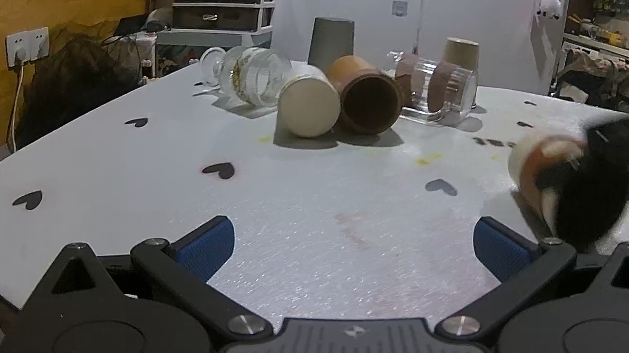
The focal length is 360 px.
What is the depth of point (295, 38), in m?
1.32
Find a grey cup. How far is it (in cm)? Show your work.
Pixel: (331, 35)
Endpoints: (310, 41), (353, 48)
Size in the image = √((353 - 310)² + (48 - 41)²) = 44 px
Actual size ≈ 6.4 cm
Distance = focal length × actual size / size in the image = 360 × 6.4 / 44 = 52.4 cm
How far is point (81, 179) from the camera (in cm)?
24.2
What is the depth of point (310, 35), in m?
1.32
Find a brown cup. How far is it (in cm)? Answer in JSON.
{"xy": [372, 101], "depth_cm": 41.8}
